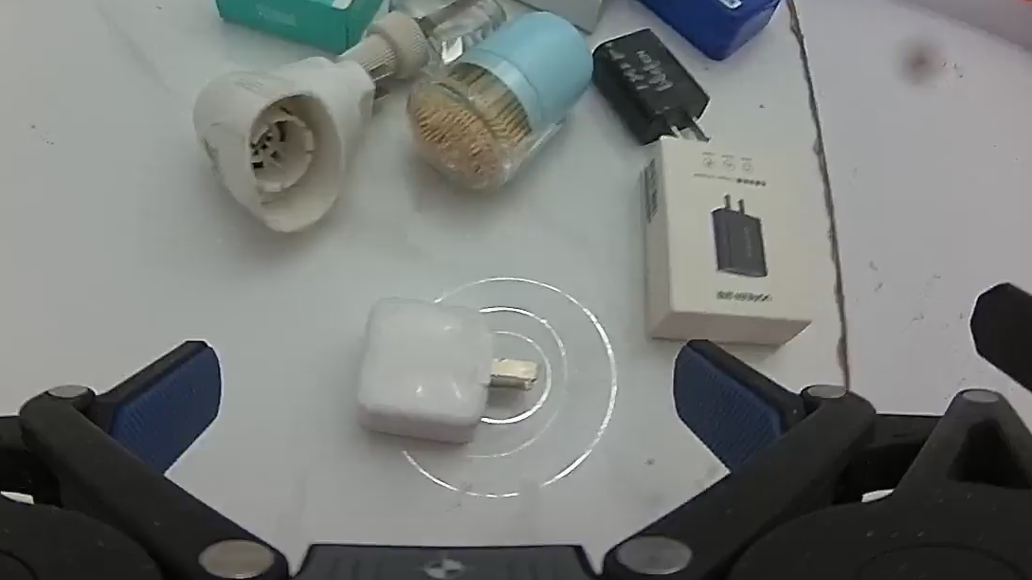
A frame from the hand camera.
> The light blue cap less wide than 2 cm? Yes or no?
no
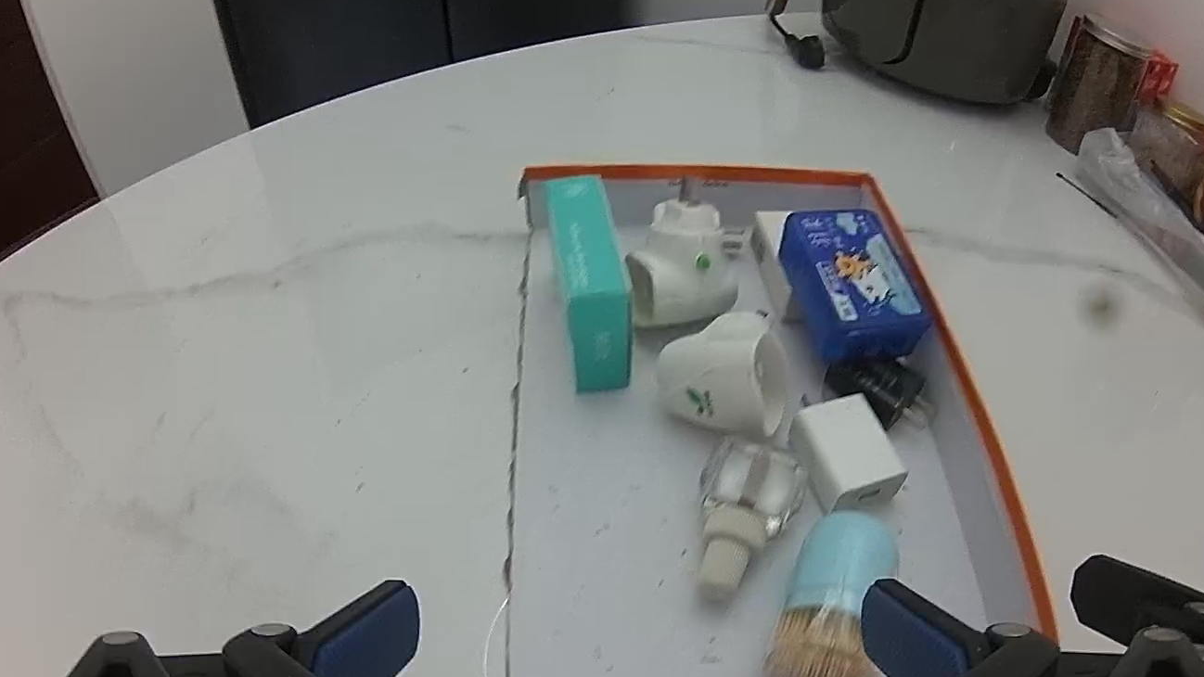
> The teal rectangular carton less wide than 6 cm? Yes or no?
yes
